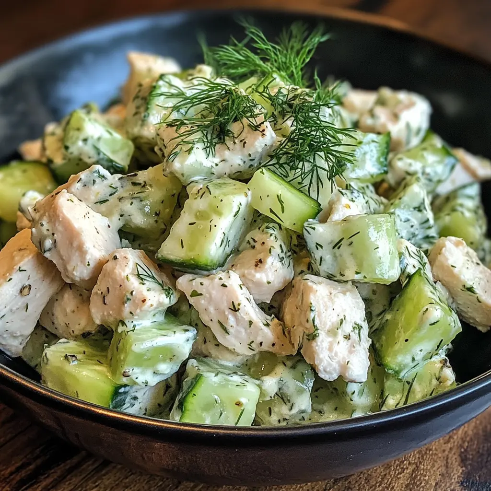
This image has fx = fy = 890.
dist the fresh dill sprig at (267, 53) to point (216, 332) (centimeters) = 9.9
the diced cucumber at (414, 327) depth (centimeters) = 24.5
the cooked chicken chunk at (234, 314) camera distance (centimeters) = 24.2
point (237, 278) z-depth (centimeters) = 24.5
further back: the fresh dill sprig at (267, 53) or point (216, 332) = fresh dill sprig at (267, 53)
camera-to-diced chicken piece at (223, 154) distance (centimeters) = 26.0
